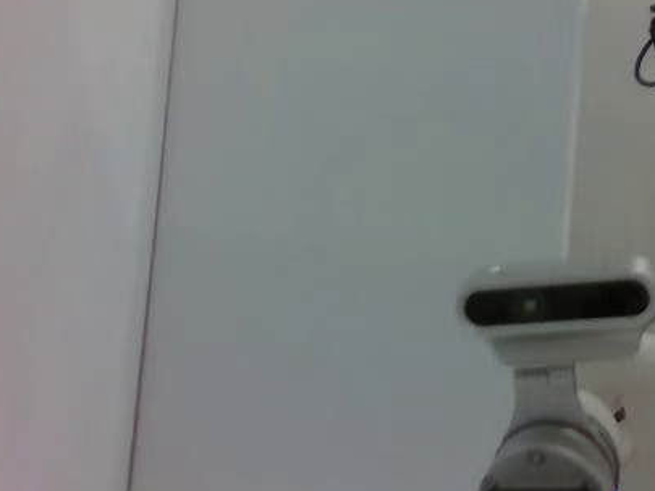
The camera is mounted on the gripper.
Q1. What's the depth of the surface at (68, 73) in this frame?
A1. ~30.4 inches

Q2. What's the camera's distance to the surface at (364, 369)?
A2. ~35.3 inches

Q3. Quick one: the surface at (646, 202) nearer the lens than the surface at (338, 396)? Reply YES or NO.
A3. NO

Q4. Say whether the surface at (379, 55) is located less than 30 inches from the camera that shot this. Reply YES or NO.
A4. NO

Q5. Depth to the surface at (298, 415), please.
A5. ~35.8 inches

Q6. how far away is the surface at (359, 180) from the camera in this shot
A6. ~35.4 inches

